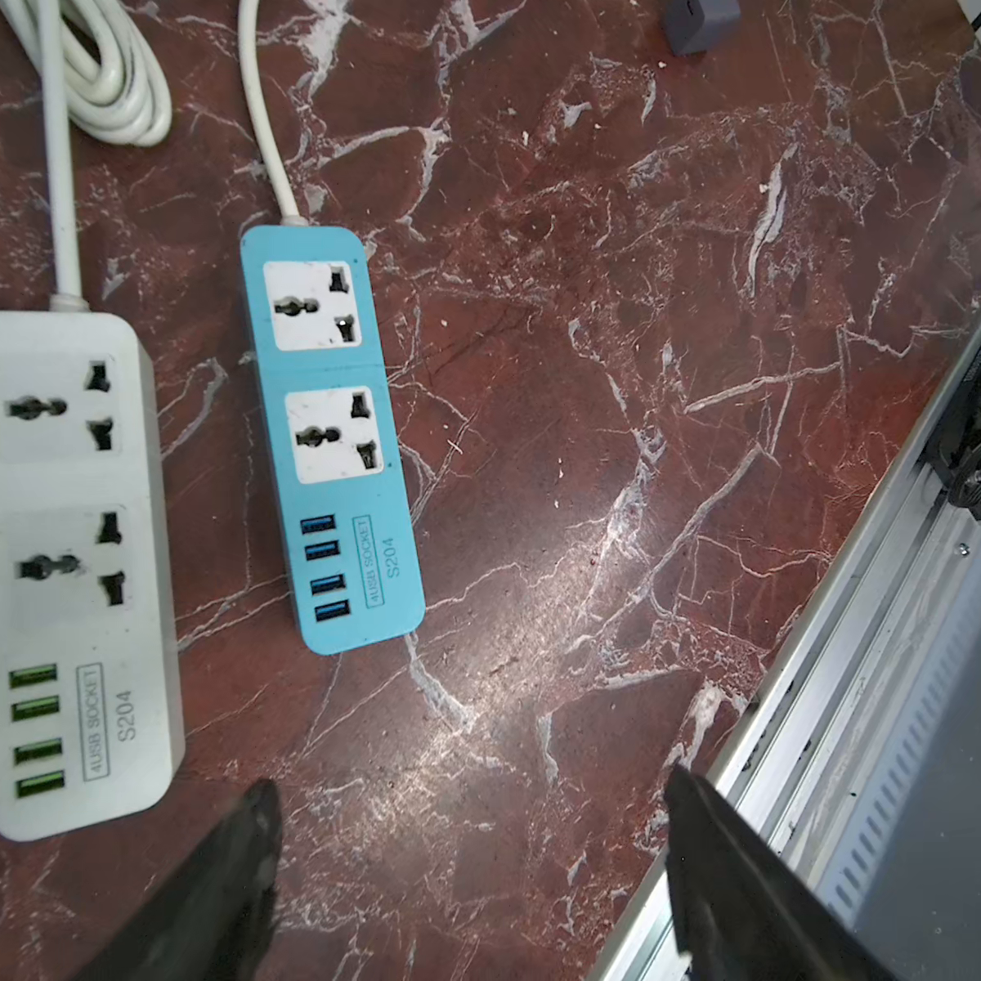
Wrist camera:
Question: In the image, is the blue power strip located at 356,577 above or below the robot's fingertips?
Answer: above

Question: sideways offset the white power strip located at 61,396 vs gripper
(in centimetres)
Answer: 14.0 cm left

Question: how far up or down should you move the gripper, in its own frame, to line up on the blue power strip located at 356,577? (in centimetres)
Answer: 3.8 cm down

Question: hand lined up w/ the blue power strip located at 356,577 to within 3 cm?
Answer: no

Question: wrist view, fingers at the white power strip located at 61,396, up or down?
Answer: up

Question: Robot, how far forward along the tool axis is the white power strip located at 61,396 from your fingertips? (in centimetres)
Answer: 11.7 cm

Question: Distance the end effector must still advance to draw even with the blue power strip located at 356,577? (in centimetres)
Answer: 11.5 cm

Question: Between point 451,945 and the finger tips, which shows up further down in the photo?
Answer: point 451,945

